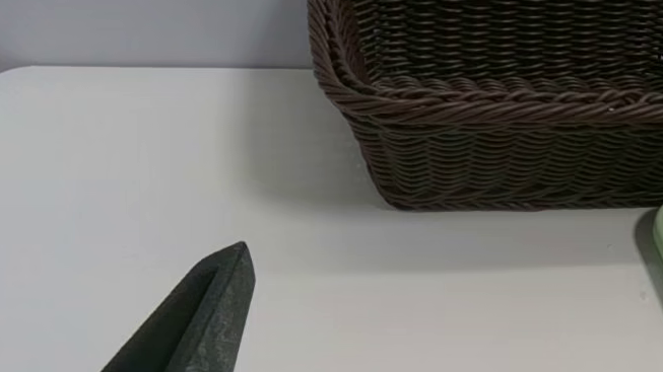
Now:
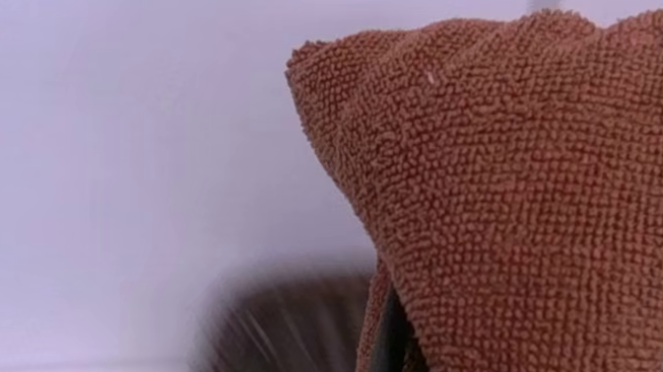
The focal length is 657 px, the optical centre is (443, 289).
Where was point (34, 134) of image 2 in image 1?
out of view
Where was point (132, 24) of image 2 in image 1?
out of view
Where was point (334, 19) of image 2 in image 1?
out of view
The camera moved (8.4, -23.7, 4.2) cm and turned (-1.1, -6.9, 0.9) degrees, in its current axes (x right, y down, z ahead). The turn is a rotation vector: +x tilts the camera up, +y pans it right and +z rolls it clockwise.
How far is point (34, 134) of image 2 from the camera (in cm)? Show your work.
Match in image 1: out of view, so can't triangulate
Depth by eye ≈ 29.6 cm
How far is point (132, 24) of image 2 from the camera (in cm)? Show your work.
Match in image 1: out of view, so can't triangulate
Depth by eye ≈ 26.0 cm
